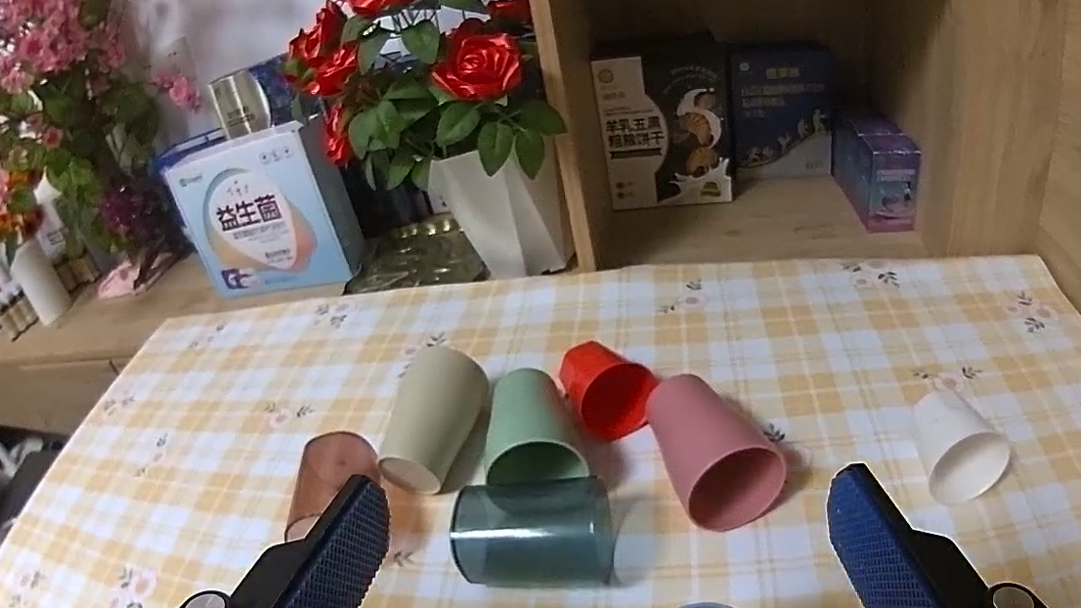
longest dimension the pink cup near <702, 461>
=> 118 millimeters
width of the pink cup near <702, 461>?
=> 64 millimeters
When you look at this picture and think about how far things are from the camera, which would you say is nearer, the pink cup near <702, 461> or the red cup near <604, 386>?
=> the pink cup
